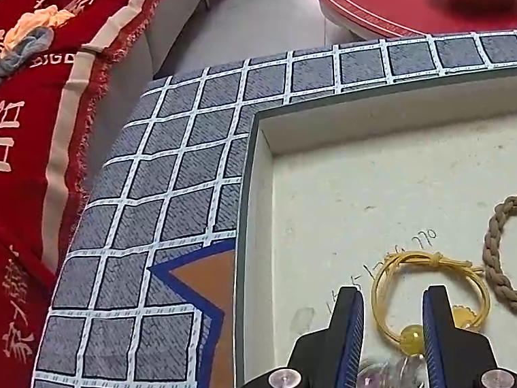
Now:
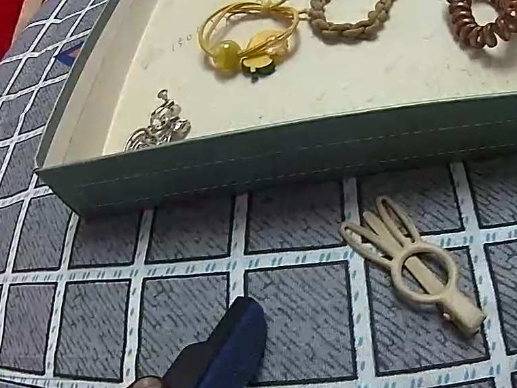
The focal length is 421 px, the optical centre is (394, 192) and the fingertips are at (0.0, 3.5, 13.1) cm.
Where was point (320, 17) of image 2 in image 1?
[504, 283]
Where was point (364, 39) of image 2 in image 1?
out of view
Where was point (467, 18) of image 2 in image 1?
out of view
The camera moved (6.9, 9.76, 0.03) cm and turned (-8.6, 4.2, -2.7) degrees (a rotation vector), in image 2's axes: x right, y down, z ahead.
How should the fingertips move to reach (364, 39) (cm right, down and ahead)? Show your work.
Match in image 1: out of view, so can't triangulate
Depth ≈ 18.6 cm
Right of the camera ≈ -1.4 cm
Down from the camera ≈ -7.1 cm
From the fingertips = (right, down, depth) − fingertips = (-1.4, -7.1, 18.6) − (0.0, 3.5, 13.1) = (-1.4, -10.6, 5.5) cm
Between the fingers? no
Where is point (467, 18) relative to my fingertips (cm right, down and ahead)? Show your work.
Match in image 1: out of view, so can't triangulate
Depth ≈ 18.0 cm
Right of the camera ≈ 3.3 cm
Down from the camera ≈ -8.0 cm
From the fingertips = (right, down, depth) − fingertips = (3.3, -8.0, 18.0) − (0.0, 3.5, 13.1) = (3.3, -11.5, 4.9) cm
Between the fingers? no
